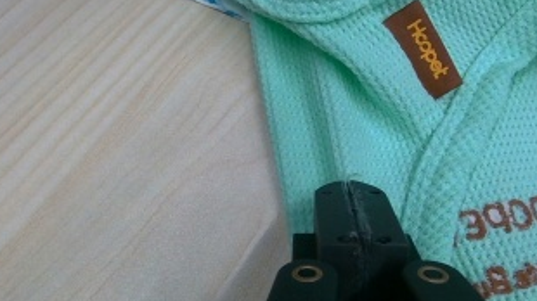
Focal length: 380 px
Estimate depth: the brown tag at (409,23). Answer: 5.0 in
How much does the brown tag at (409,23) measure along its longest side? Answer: 1.2 in
